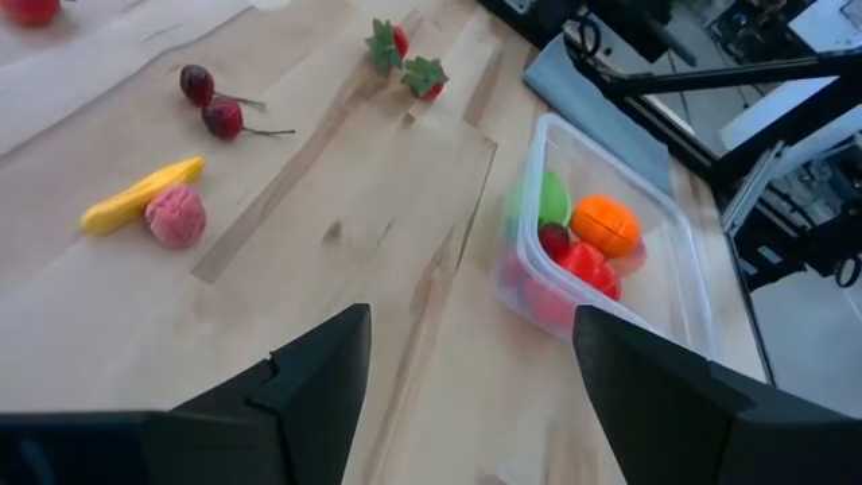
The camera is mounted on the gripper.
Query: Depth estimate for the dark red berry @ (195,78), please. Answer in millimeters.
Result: 252 mm
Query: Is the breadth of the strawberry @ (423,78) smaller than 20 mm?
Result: No
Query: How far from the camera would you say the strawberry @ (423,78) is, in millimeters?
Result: 372 mm
